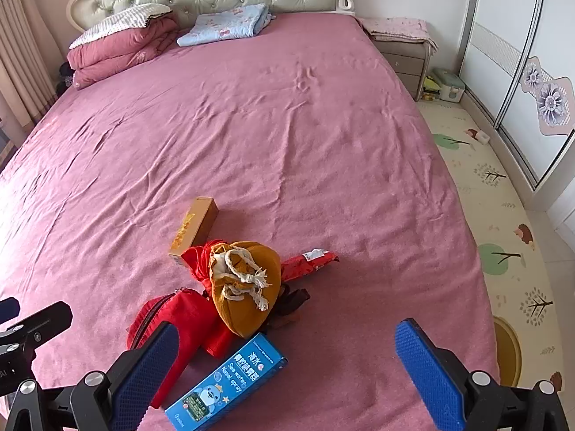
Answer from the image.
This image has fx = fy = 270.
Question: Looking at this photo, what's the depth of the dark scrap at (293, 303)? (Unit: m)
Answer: 0.327 metres.

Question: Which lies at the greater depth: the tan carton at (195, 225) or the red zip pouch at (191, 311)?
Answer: The tan carton.

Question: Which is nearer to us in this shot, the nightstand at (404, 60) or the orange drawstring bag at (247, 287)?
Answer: The orange drawstring bag.

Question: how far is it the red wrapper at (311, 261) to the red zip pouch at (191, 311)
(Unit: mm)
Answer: 180 millimetres.

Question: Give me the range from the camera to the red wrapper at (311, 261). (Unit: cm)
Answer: 39.0 centimetres.

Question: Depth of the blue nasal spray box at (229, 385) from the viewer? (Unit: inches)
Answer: 11.6 inches.

